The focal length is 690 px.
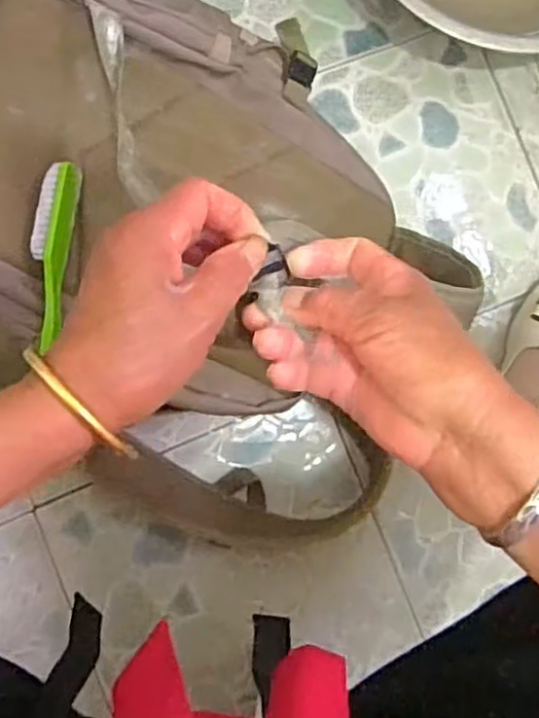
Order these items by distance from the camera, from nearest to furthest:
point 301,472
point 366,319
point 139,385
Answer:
point 139,385, point 366,319, point 301,472

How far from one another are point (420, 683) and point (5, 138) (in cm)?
56.0

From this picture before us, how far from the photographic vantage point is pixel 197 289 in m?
0.279

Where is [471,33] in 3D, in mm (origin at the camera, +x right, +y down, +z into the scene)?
(187, -300, 599)

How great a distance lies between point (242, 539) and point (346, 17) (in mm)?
545

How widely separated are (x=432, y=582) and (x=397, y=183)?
414 millimetres

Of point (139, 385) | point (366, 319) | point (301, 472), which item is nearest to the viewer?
point (139, 385)

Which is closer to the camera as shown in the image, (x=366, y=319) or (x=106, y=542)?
(x=366, y=319)

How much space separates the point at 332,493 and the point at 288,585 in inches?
3.77

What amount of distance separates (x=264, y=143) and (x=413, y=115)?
167 mm

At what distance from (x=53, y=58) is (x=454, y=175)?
422 mm

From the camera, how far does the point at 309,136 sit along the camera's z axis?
2.189ft

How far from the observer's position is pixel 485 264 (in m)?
0.721

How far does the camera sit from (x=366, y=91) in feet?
2.287

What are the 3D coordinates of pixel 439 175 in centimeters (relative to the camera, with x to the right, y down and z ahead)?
(18.1, -19.6, 71.5)

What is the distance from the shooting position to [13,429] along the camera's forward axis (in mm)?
254

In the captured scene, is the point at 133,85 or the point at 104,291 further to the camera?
the point at 133,85

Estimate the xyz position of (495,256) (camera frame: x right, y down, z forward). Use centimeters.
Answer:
(24.0, -11.0, 72.2)

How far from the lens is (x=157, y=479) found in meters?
0.700

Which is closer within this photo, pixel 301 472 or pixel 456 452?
pixel 456 452

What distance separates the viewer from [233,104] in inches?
26.03

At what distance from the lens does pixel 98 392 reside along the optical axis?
26.1cm

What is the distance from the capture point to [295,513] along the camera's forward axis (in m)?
0.723
